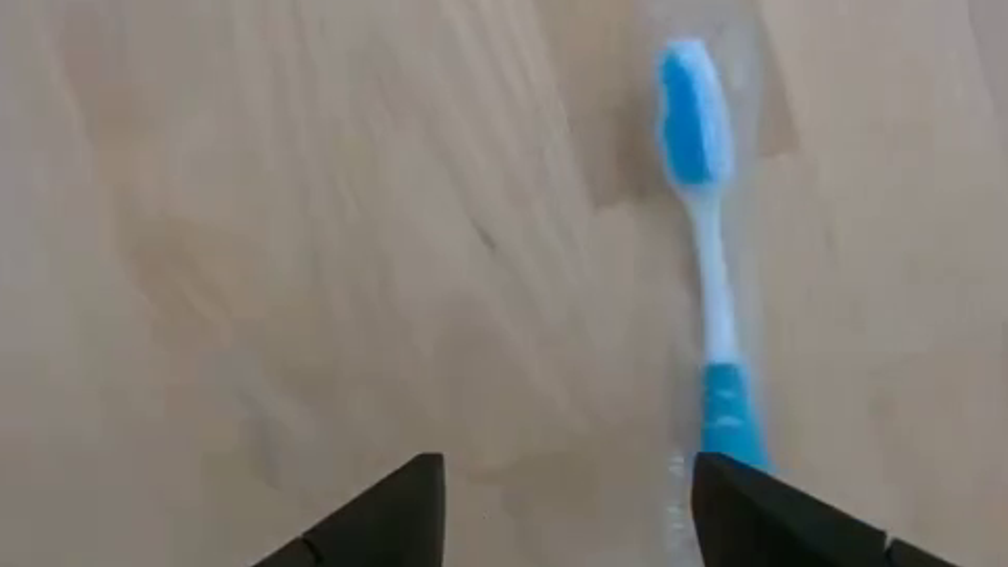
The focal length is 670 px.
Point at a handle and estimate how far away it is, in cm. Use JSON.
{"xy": [730, 425], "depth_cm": 14.4}
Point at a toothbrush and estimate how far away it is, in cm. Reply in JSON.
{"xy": [693, 122], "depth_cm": 14.1}
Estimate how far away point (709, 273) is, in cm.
14.4
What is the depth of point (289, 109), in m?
0.14
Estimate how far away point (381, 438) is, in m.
0.14
